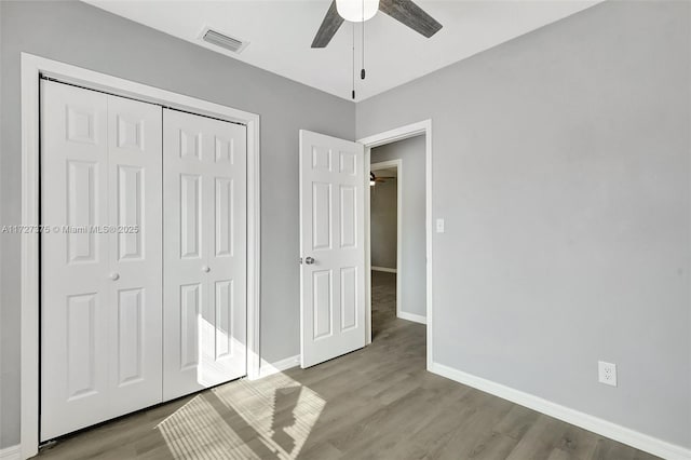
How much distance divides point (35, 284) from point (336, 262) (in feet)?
6.95

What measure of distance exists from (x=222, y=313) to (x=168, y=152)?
1.29m

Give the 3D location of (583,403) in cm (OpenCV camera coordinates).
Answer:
(152, 110, 201)

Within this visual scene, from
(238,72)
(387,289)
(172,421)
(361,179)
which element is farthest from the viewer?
(387,289)

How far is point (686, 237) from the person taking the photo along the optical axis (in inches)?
66.1

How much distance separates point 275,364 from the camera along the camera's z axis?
2787 millimetres

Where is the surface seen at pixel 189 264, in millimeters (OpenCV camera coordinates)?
(-1170, 255, 2367)

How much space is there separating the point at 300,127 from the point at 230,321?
183 cm

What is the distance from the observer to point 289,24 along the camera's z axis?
2131 millimetres

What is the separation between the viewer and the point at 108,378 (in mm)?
2025

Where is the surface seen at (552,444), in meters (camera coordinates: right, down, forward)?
(1.21, 1.25, 1.85)

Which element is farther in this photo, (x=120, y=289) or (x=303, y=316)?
(x=303, y=316)

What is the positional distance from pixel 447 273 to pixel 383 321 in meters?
1.86

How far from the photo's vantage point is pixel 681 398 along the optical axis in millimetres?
1698

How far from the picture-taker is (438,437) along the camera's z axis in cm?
191

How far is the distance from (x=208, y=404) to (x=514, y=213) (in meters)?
2.61

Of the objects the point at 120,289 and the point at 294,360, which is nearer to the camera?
the point at 120,289

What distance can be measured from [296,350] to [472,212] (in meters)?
1.98

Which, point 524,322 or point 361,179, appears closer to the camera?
point 524,322

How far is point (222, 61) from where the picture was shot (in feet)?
8.20

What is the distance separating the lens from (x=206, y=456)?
5.74 ft

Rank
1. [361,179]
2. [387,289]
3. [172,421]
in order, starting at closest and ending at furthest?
[172,421], [361,179], [387,289]

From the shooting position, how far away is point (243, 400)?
7.65 feet
